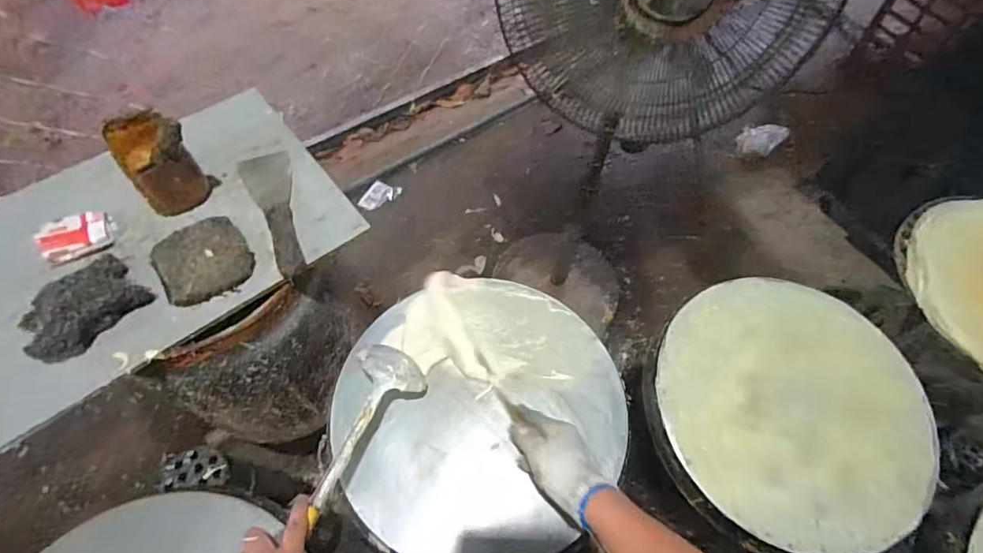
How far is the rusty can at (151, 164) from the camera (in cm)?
65.2
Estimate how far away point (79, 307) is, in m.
0.568
